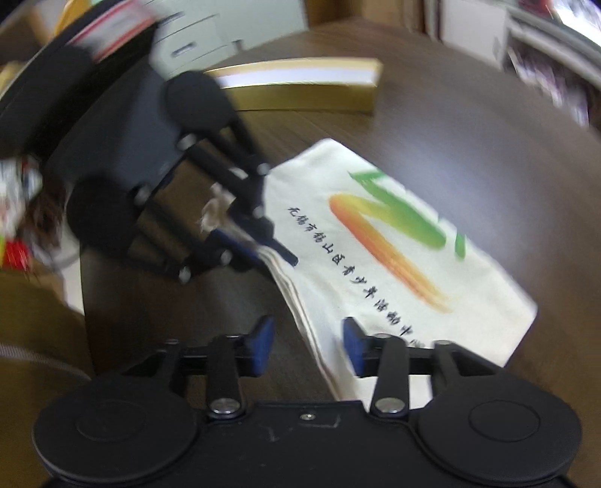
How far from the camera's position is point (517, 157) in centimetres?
26.2

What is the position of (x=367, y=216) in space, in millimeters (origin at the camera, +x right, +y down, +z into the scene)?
(52, -38, 249)

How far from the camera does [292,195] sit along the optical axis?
10.76 inches

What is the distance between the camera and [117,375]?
0.058 metres

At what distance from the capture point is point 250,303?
0.226m

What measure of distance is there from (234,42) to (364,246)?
4.604 feet

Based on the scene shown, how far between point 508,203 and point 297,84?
0.289m

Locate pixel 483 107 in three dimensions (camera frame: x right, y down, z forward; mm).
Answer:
(258, -226, 317)

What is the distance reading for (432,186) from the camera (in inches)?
10.08

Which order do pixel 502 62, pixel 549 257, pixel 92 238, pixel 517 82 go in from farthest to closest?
pixel 502 62 → pixel 517 82 → pixel 549 257 → pixel 92 238

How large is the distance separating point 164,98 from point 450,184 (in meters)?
0.260

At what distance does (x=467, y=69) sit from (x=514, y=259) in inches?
16.41

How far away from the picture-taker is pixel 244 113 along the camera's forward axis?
0.374 metres

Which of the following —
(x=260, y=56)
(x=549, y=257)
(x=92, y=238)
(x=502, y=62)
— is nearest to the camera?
(x=92, y=238)

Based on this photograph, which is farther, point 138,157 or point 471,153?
point 471,153

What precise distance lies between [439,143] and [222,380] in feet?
1.062

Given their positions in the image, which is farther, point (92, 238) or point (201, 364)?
point (92, 238)

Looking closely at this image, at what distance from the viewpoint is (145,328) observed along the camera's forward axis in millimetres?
228

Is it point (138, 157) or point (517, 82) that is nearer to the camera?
point (138, 157)

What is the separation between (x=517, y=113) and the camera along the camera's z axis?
0.306 meters

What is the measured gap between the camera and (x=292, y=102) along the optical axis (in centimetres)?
34.4

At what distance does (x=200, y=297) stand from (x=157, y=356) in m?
0.164

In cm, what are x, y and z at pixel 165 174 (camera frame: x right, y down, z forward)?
(-8.6, -4.9, 14.5)
